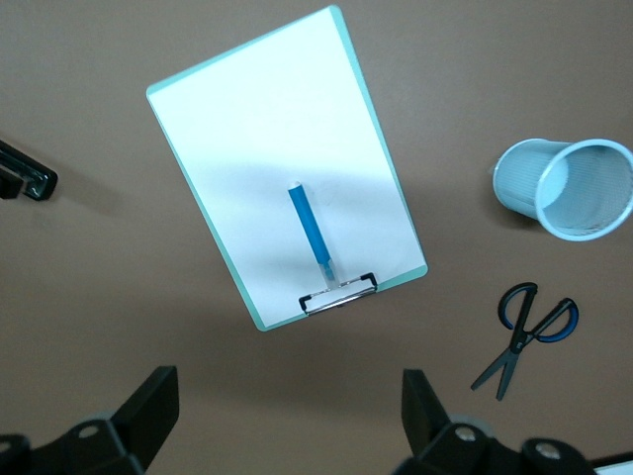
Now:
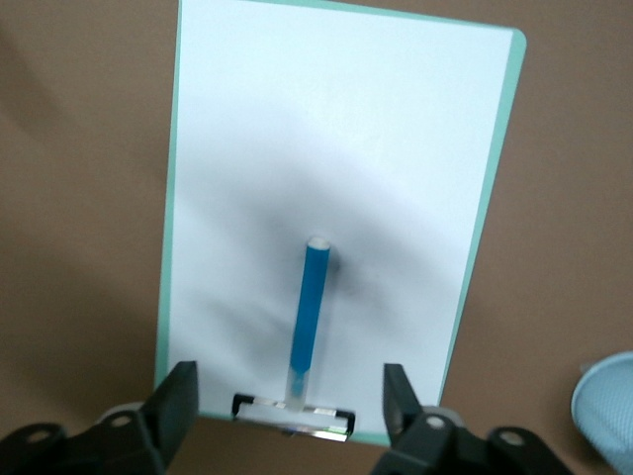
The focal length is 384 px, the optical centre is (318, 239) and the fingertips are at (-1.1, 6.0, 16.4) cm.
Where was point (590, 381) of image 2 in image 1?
[498, 175]
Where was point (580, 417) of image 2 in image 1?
[504, 200]
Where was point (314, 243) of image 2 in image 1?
[291, 187]
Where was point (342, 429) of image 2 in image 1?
[370, 286]
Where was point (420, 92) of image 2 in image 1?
[300, 74]
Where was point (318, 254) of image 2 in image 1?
[296, 190]
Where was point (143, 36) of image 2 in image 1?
[141, 129]
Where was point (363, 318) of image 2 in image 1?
[344, 214]
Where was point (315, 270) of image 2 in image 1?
[299, 200]
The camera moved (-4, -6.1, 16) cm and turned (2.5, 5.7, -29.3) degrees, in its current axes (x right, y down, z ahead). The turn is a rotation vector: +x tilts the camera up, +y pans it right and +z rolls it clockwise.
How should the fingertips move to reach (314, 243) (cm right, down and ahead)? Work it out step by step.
Same point in image 1: (291, 187)
Lens distortion: small
Corrected for the turn = (291, 187) rotated by (-2.5, -5.7, 29.3) degrees = (279, 187)
Shift in y = 187 − 243 = -56 px
Pixels from centre = 187 − 239 = -52 px
Depth = (focal length × move down − pixels from centre × move ahead) ÷ shift = (384 × (-6.1) − (-52) × 16) ÷ (-56) = (-2342.4 − (-832)) ÷ (-56) = -1510.4 ÷ (-56) = 27.0 cm
Right of the camera = (x − centre x) × depth ÷ focal length = (314 − 318) × 27.0 ÷ 384 = -0.3 cm
Down from the camera = (y − centre y) × depth ÷ focal length = (243 − 239) × 27.0 ÷ 384 = 0.3 cm
From the fingertips = (right, down, depth) − fingertips = (-0.3, 0.3, 27.0) − (-1.1, 6.0, 16.4) = (0.8, -5.7, 10.6) cm
Between the fingers? no
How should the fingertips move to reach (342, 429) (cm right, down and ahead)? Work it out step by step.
Same point in image 1: (370, 286)
Lens distortion: small
Corrected for the turn = (370, 286) rotated by (-2.5, -5.7, 29.3) degrees = (300, 312)
Shift in y = 312 − 429 = -117 px
Pixels from centre = 312 − 239 = 73 px
Depth = (focal length × move down − pixels from centre × move ahead) ÷ shift = (384 × (-6.1) − 73 × 16) ÷ (-117) = (-2342.4 − 1168) ÷ (-117) = -3510.4 ÷ (-117) = 30.0 cm
Right of the camera ≈ 1.9 cm
Down from the camera ≈ 15.0 cm
From the fingertips = (right, down, depth) − fingertips = (1.9, 15.0, 30.0) − (-1.1, 6.0, 16.4) = (3.0, 9.0, 13.6) cm
Between the fingers? no
